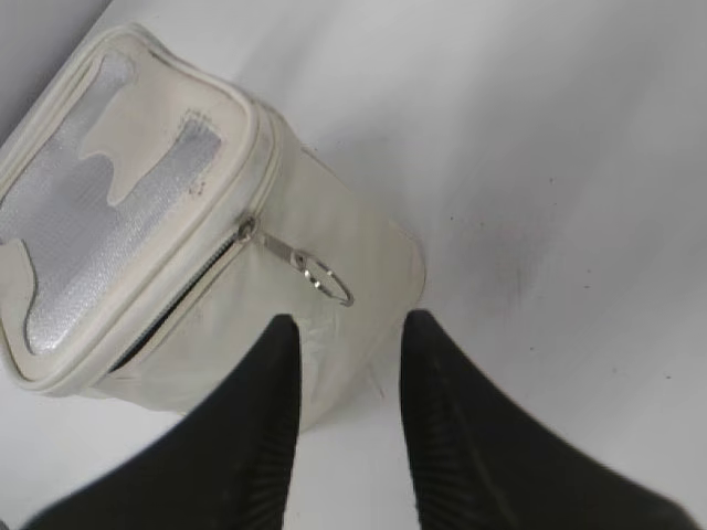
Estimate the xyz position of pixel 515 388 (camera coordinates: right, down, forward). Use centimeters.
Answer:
(7.5, 6.7, 25.5)

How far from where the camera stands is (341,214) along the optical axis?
246mm

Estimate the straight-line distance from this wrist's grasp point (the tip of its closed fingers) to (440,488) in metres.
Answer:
0.043

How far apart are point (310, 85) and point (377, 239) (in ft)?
0.640

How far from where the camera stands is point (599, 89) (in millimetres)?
296

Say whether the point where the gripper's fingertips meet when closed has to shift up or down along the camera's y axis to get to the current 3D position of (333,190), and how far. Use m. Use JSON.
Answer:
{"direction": "up", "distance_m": 0.050}

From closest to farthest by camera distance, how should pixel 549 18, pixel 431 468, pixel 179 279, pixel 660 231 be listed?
pixel 431 468, pixel 179 279, pixel 660 231, pixel 549 18

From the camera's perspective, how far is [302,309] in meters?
0.238

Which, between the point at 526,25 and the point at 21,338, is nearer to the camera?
the point at 21,338

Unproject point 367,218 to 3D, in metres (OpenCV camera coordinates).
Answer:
(0.006, -0.013, 0.269)

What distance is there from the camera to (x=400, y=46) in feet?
1.280

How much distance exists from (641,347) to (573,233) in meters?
0.063

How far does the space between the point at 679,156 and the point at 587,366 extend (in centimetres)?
11.0

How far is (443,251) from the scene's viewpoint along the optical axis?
306 mm

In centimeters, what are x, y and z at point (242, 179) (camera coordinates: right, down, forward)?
(-3.8, -2.2, 18.2)

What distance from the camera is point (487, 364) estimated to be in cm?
26.7

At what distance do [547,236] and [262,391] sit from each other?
0.737 feet

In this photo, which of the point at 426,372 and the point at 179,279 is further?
the point at 179,279

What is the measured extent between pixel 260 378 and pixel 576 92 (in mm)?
276

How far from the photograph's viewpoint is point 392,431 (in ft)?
0.901

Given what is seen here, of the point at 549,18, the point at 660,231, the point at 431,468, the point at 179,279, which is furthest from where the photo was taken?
the point at 549,18

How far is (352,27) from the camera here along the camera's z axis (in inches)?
16.71

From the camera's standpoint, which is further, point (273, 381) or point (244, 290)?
point (244, 290)

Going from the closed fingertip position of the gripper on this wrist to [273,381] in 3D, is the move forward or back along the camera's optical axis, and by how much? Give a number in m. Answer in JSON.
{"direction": "back", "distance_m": 0.031}

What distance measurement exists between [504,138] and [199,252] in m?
0.201

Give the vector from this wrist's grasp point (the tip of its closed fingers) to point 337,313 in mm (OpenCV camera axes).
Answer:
(-8, 7, 134)

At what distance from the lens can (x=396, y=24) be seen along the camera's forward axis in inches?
15.86
